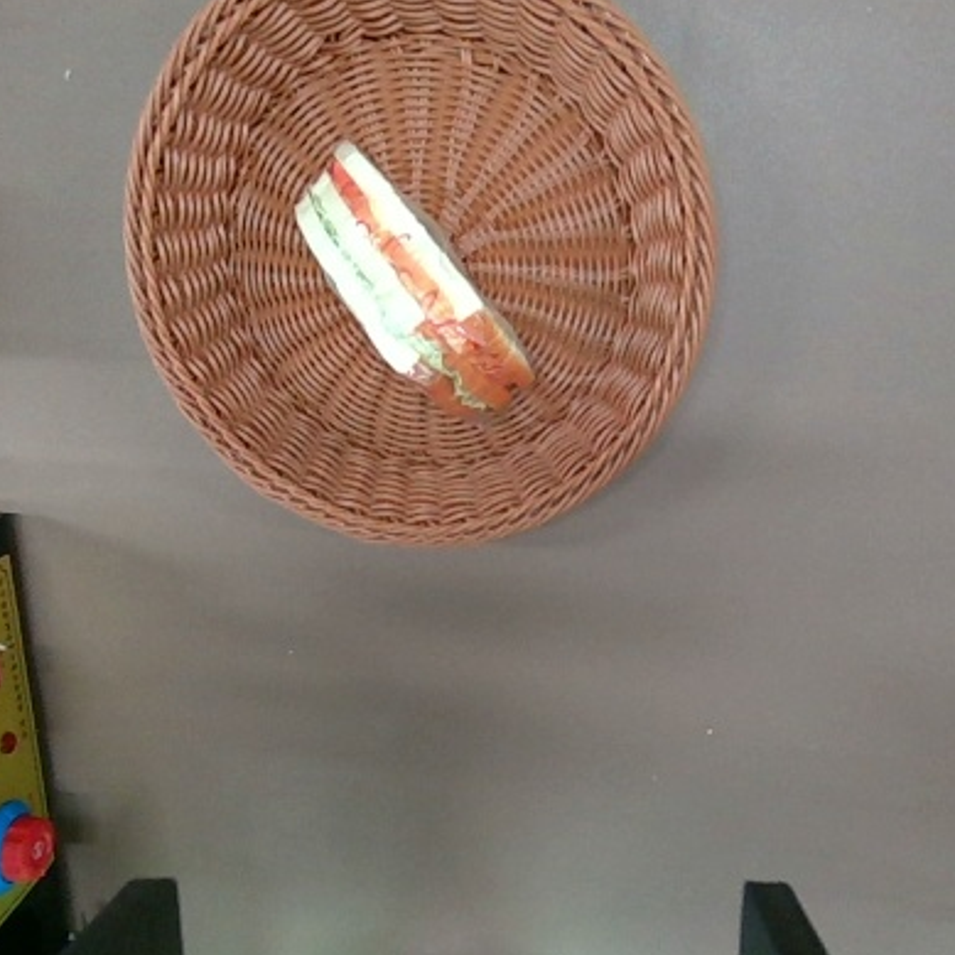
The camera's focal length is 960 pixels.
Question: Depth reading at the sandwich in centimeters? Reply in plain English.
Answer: Seen from the camera, the sandwich lies at a depth of 43.2 cm.

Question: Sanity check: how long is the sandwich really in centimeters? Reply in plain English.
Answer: In real life, the sandwich is about 14.7 cm long.

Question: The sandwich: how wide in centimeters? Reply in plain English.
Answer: The estimated width of the sandwich is 5.1 cm.

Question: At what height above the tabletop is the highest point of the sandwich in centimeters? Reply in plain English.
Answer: The top of the sandwich is 12.9 cm above the tabletop.

